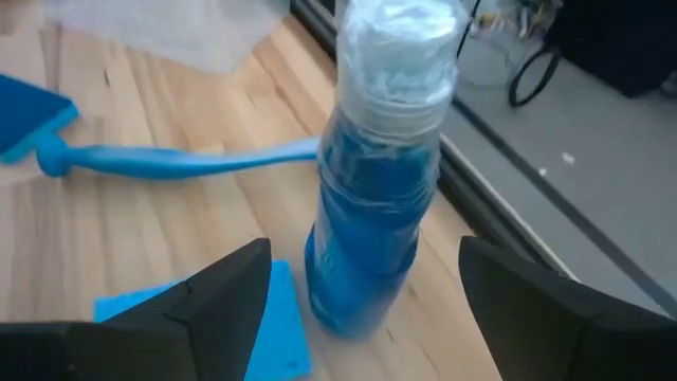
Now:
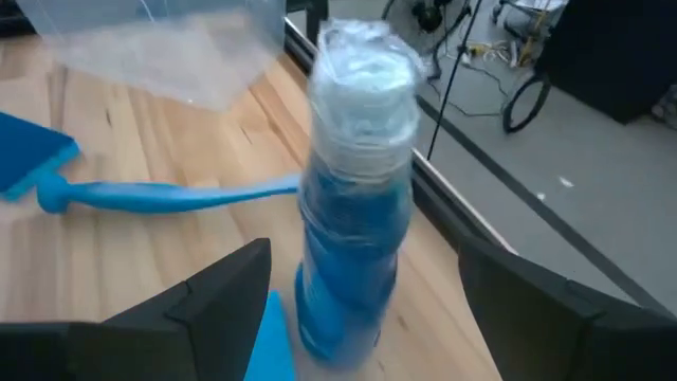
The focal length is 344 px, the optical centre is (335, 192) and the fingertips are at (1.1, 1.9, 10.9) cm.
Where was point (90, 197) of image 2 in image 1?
[91, 161]
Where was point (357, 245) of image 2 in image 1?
[381, 211]
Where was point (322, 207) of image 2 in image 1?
[345, 171]
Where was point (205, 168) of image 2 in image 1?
[210, 133]
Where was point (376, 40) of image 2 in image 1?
out of view
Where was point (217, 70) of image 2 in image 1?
[220, 30]
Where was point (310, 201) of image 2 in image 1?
[332, 164]
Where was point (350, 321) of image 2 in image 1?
[365, 290]
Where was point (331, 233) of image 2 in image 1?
[354, 198]
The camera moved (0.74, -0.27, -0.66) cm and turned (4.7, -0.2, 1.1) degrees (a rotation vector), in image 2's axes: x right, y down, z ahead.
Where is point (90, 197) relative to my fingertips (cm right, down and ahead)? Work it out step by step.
Same point in image 1: (91, 161)
Lens distortion: small
Corrected for the turn = (91, 161) rotated by (-4.7, 0.2, -1.1) degrees = (93, 194)
Disparity in x = 93 - 90 = 3 px, too small to triangulate
Depth by eye ≈ 23.6 cm
Right of the camera ≈ -17.1 cm
Down from the camera ≈ 0.3 cm
Offset = (right, down, depth) - fingertips = (-17.1, 0.3, 23.6) - (1.1, 1.9, 10.9) = (-18.2, -1.6, 12.7) cm
Between the fingers? no
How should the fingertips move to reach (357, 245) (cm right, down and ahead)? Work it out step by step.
Same point in image 1: (381, 211)
Lens distortion: small
Corrected for the turn = (381, 211) rotated by (-4.7, 0.2, -1.1) degrees = (383, 239)
Disparity in x = 383 - 357 = 26 px
Pixels from centre = 383 - 335 = 48 px
Depth = (focal length · move right - pixels from centre · move ahead) / disparity = (344 · 0.74 - 48 · (-0.66)) / 26 = (254.56 - (-31.68)) / 26 = 286.24 / 26 = 11.0 cm
Right of the camera = (x - centre x) · depth / focal length = (357 - 335) · 11.0 / 344 = 0.7 cm
Down from the camera = (y - centre y) · depth / focal length = (245 - 192) · 11.0 / 344 = 1.7 cm
Offset = (right, down, depth) - fingertips = (0.7, 1.7, 11.0) - (1.1, 1.9, 10.9) = (-0.4, -0.2, 0.1) cm
Between the fingers? yes
